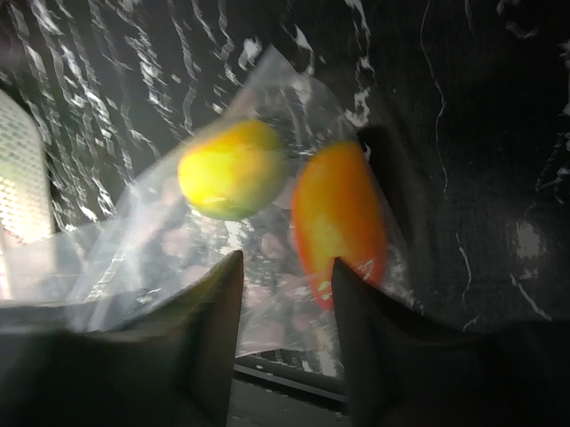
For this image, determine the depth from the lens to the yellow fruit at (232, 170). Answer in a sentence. Seen from the camera, the yellow fruit at (232, 170) lies at a depth of 8.4 in.
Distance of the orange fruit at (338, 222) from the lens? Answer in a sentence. The orange fruit at (338, 222) lies at roughly 7.8 in from the camera.
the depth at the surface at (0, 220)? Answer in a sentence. The distance from the camera to the surface at (0, 220) is 17.4 in.
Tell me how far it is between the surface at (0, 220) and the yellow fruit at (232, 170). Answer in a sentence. As the crow flies, the surface at (0, 220) to the yellow fruit at (232, 170) is 16.0 in.
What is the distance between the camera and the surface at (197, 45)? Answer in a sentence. The range from the camera to the surface at (197, 45) is 10.4 in.
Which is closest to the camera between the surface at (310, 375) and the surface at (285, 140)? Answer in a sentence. Between the surface at (285, 140) and the surface at (310, 375), the nearer to the camera turns out to be the surface at (285, 140).
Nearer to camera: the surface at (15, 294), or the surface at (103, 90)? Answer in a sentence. Measured from the camera, the closer of the surface at (15, 294) and the surface at (103, 90) is the surface at (103, 90).
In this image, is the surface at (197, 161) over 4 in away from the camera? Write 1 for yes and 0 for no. 1
